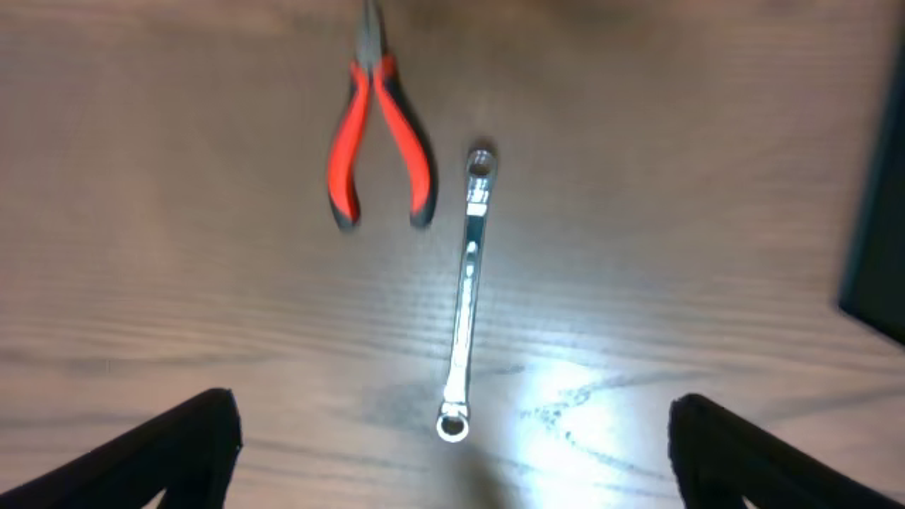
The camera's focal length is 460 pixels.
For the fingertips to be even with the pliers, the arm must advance 16.2cm.
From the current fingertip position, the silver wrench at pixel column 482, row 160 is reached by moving 1.4cm to the right, 1.3cm up and 15.7cm forward.
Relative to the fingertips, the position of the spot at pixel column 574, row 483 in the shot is lower.
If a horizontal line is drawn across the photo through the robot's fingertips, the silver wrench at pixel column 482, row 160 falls above it.
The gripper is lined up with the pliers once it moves 3.8cm to the left and 5.3cm up.
